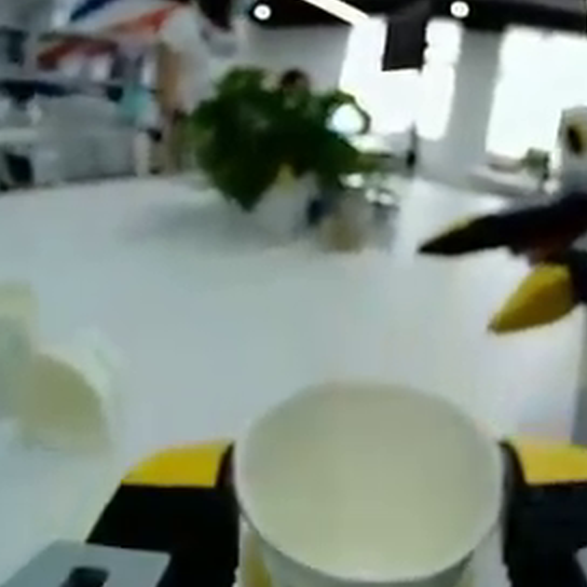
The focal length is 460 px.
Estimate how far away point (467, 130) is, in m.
5.330
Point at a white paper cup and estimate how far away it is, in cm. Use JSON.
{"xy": [365, 484], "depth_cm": 10.6}
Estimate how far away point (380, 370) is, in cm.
42.9
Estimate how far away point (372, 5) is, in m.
5.449
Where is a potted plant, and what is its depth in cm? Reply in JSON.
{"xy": [270, 139], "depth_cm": 73.1}
